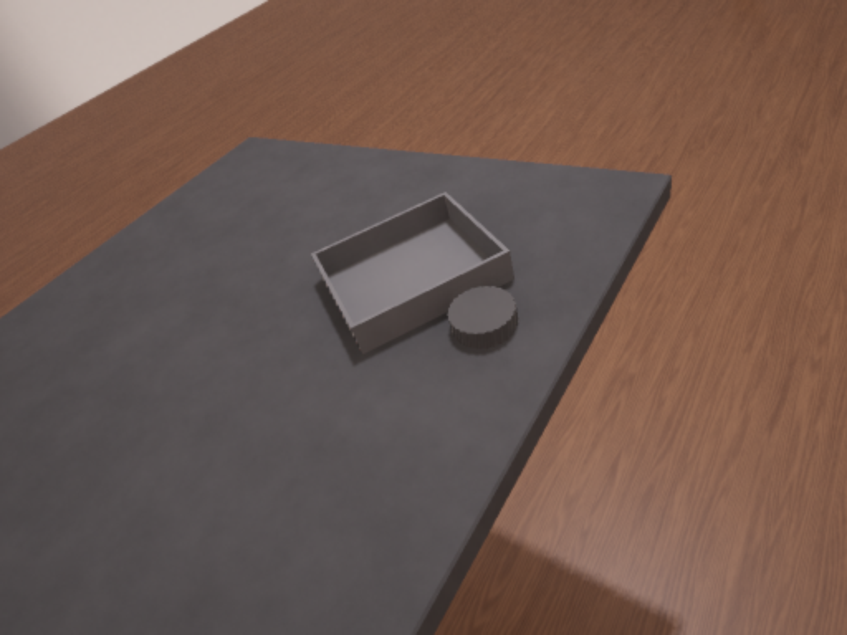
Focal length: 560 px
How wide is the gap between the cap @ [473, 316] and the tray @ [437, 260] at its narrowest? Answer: 0.5 cm
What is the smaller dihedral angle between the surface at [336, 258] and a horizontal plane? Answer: 89 deg
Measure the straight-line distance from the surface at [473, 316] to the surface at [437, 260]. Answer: 11.2 cm
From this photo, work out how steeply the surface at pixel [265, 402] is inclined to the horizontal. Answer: 0 deg
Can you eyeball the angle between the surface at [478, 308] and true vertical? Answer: 90 deg
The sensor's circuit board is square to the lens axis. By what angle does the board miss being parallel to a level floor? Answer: 48 deg
